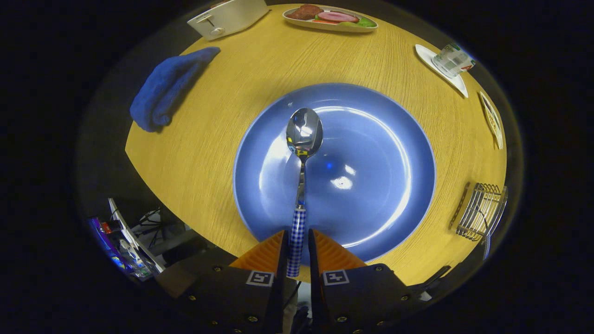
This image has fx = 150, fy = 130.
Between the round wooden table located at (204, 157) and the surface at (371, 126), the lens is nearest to the surface at (371, 126).
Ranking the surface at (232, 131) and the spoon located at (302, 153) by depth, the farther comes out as the surface at (232, 131).
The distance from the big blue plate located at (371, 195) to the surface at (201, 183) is 20 centimeters.
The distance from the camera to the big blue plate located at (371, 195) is 15 centimeters.
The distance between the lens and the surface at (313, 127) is 13 centimeters.
